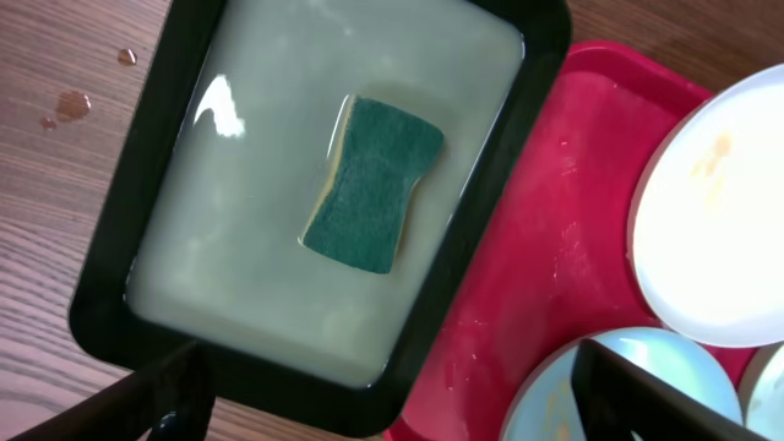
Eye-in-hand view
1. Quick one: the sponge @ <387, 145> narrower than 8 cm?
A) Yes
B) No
A
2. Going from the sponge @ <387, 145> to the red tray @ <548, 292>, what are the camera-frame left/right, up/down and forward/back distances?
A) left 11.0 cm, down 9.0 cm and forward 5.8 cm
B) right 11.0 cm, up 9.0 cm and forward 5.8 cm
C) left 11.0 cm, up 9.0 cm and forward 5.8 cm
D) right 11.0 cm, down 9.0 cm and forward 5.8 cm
D
